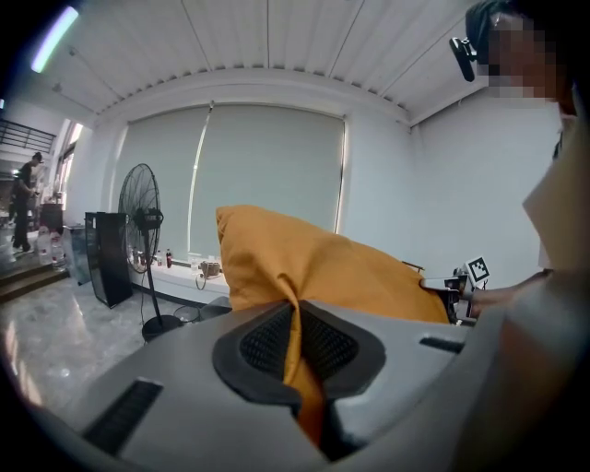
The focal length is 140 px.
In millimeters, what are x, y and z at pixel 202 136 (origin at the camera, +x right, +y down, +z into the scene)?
(-1098, -1174, 1331)

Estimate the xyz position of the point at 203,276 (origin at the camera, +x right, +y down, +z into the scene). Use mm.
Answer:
(-1000, 492, 1378)

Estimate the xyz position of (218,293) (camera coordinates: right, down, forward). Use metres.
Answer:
(-0.794, 0.657, 1.322)

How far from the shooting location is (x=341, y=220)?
1.533 meters

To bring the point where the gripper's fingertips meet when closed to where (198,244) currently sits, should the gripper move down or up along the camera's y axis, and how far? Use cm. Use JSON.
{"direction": "down", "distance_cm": 9.1}

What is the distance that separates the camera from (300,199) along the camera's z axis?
60.79 inches

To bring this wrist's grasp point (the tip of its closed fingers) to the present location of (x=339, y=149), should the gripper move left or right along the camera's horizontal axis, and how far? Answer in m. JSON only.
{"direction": "right", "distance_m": 0.581}

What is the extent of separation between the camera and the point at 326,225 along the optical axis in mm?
1610

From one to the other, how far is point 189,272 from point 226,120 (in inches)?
75.05

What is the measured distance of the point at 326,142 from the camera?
1501mm

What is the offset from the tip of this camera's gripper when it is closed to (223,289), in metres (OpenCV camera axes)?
(-0.730, 0.544, 1.214)

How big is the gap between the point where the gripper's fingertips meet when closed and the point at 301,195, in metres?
1.509

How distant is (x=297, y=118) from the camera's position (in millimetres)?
1431

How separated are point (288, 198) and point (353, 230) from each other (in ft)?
2.615

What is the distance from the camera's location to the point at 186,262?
147.7 cm

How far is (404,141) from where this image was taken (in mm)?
1412

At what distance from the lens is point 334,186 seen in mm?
1570

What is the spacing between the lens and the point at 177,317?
0.923 metres

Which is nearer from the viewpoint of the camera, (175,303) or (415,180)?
(175,303)

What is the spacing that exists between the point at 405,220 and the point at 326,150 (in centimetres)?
133.2

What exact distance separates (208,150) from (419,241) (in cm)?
284.1

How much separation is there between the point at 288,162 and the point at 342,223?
924 millimetres

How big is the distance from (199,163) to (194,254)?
109.3 cm
